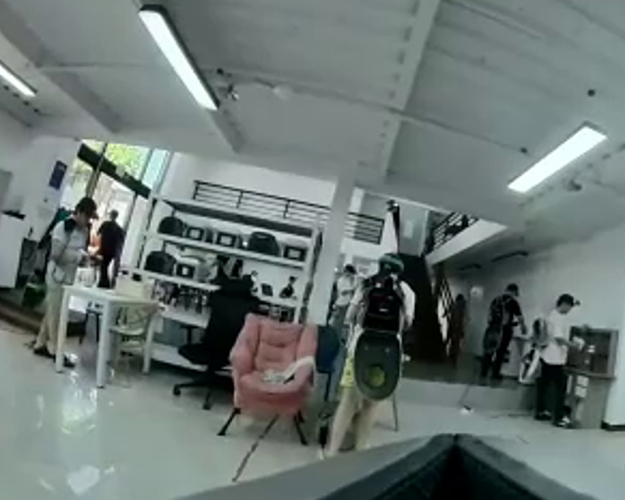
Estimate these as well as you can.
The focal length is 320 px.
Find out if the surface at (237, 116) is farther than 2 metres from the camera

Yep

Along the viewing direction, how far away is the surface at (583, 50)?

Roughly 1.36 metres from the viewpoint.

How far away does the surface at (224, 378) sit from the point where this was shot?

Roughly 3.54 metres from the viewpoint.

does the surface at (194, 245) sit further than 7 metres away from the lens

Nope

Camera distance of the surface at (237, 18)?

Estimated at 2.29 metres.

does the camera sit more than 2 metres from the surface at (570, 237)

Yep

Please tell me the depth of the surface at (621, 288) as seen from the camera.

It's about 2.68 metres away.

